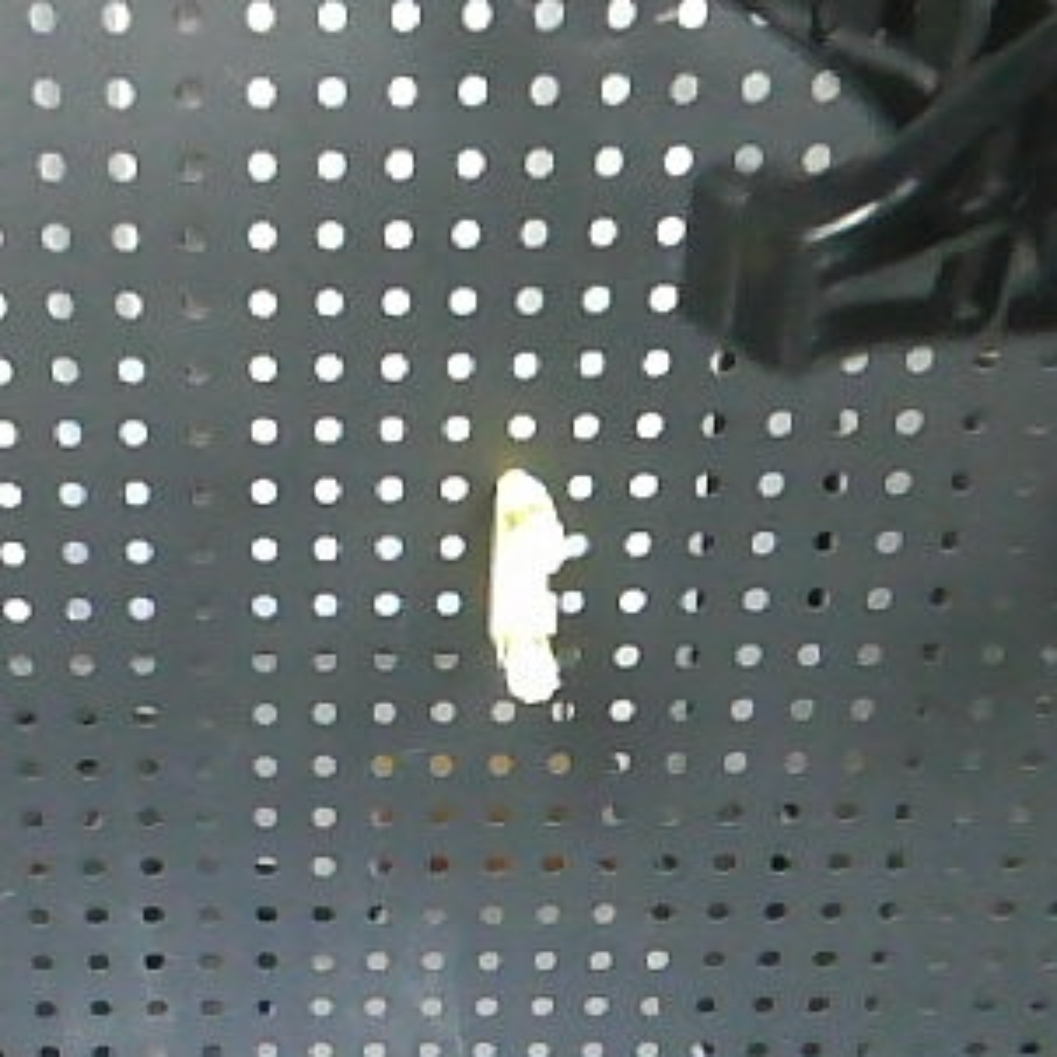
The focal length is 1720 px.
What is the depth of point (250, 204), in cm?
39.4
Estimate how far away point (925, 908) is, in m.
0.483
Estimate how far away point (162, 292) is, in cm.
40.4
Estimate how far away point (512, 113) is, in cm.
38.7
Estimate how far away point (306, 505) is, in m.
0.429
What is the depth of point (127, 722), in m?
0.455
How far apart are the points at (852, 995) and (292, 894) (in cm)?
16.5
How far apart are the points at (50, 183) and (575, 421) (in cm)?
13.6
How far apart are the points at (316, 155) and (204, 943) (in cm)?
21.6
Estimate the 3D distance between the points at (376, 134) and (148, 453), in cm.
9.2
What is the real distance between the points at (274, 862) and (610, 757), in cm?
9.6
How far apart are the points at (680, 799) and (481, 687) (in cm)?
6.4
